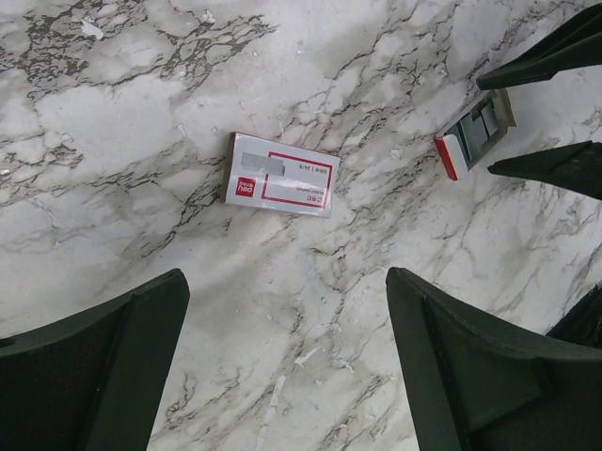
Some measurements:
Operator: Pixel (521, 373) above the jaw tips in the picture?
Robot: no
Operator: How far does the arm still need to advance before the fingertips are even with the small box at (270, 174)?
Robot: 7.5 cm
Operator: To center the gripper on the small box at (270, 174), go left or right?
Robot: left
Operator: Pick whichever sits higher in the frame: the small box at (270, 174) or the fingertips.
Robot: the small box at (270, 174)
